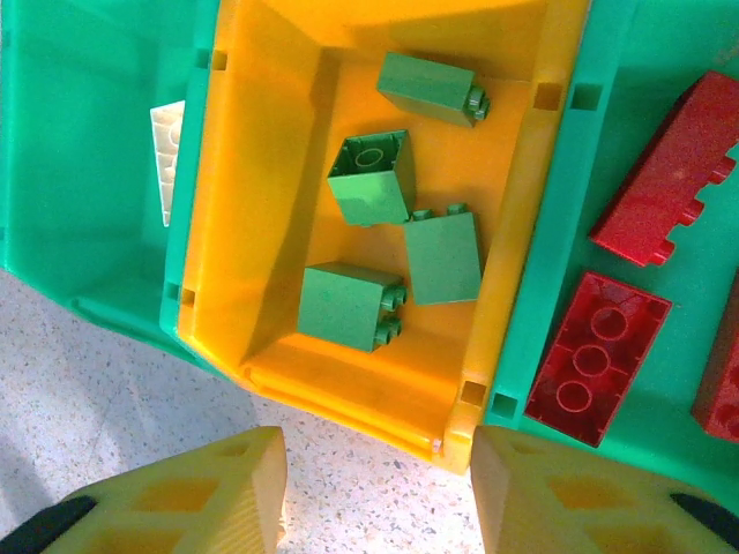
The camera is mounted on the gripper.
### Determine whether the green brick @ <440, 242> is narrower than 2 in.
yes

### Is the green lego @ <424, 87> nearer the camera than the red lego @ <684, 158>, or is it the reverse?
the red lego

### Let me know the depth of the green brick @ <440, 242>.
around 19.8 cm

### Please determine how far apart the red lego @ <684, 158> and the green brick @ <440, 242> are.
around 9.2 cm

